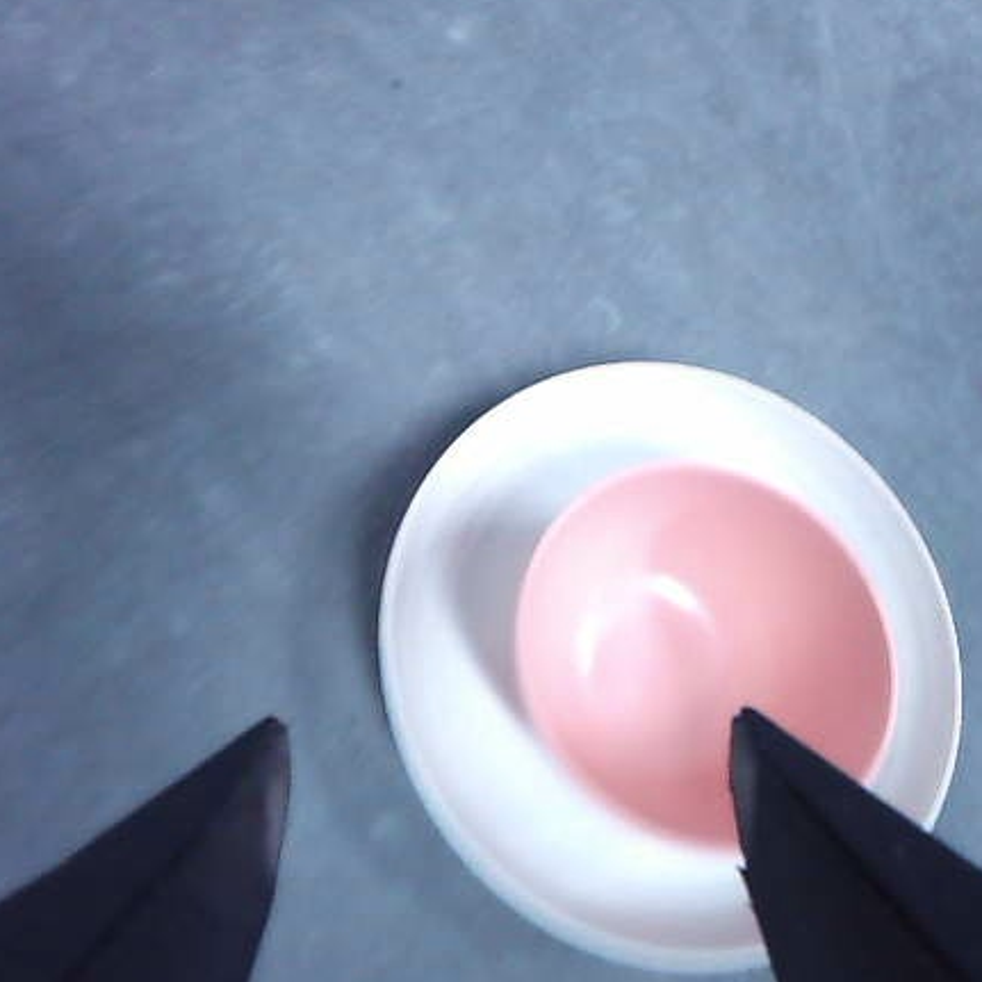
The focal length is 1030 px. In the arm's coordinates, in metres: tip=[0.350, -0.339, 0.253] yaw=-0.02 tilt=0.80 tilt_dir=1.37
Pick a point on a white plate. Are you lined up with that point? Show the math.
White plate: pixel (629, 894)
Where the gripper would land if it went straight down: (384, 884)
Offset right in the image ≈ 0.077 m
Offset up in the image ≈ -0.002 m
Image right, in the arm's axes = (cos(yaw), sin(yaw)) = (cos(-0.02), sin(-0.02)) = (1.000, -0.020)
Image up, in the arm's axes = (-sin(yaw), cos(yaw)) = (0.020, 1.000)
Move = offset right × image right + offset up × image up = 0.077 × (1.000, -0.020) + (-0.002) × (0.020, 1.000) = (0.077, -0.004) m
Target = tip + move = (0.350, -0.339) + (0.077, -0.004) = (0.427, -0.343) m
Length of the move = √(0.077² + (-0.004)²) = 0.077 m
Lined up (within 0.02 m)? 0.077 ≥ 0.02, so no
